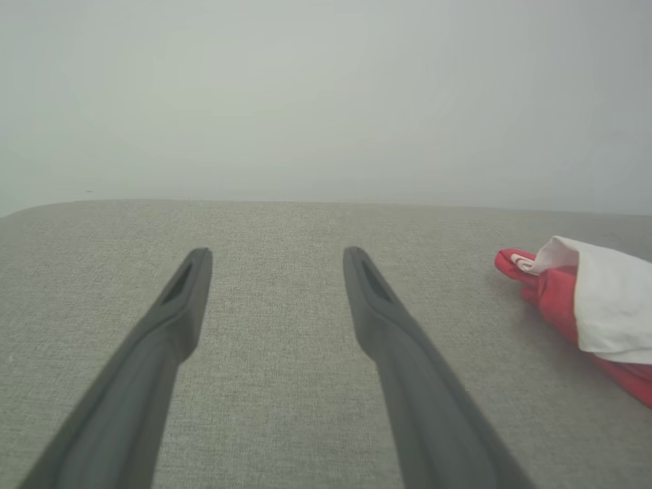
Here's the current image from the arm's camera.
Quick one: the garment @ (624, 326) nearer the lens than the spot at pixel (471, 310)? Yes
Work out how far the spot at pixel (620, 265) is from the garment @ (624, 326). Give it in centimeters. The spot at pixel (620, 265) and the garment @ (624, 326) are 4.2 cm apart.
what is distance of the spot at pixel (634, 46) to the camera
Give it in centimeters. In camera coordinates, the spot at pixel (634, 46) has a depth of 51.0 cm.
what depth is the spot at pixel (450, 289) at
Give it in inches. Looking through the camera, the spot at pixel (450, 289) is about 11.3 in away.
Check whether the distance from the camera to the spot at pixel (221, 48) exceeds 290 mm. Yes
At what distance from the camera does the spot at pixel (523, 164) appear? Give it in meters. The spot at pixel (523, 164) sits 0.599 m from the camera.
